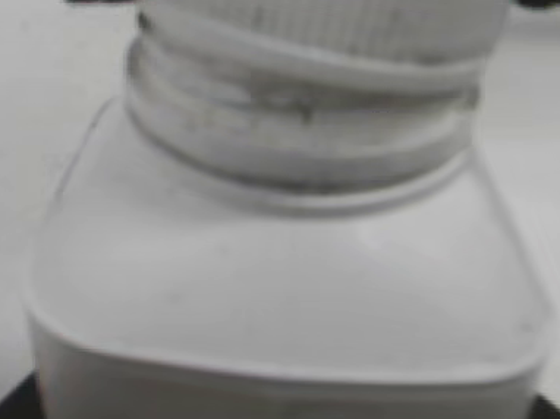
Q1. Work out how far pixel x=5, y=176 is from the camera's viewpoint. Give it in cm. Number only.
A1. 22.8

Q2. Work out how far pixel x=28, y=216 is from the camera's viewpoint. Give it in cm. Number only.
A2. 21.3

Q3. Work out how far pixel x=0, y=158 is from the camera's viewpoint. Give it in cm. Number only.
A3. 23.5

